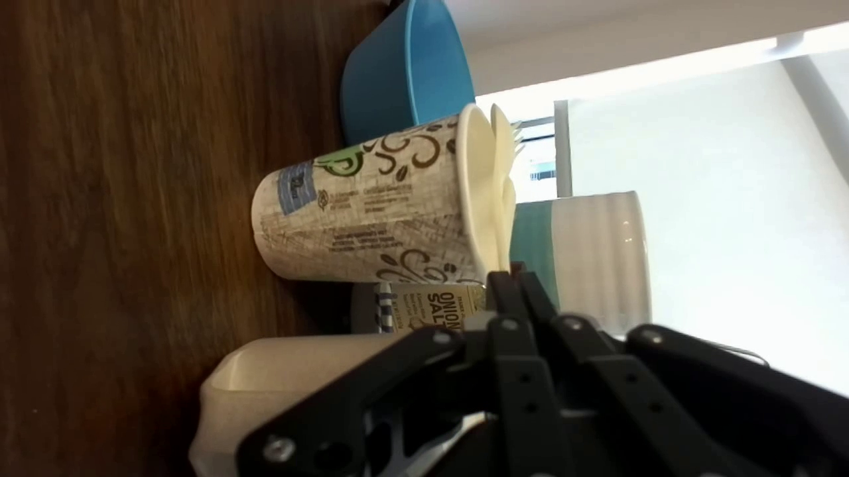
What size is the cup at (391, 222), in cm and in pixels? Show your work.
Physical size ≈ 12.3 cm
Endpoints: (268, 265), (496, 186)
Size in the image = √((496 - 268)² + (265 - 186)²) = 241 px
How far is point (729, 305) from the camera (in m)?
1.091
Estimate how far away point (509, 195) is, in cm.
26.3
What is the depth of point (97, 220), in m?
0.173
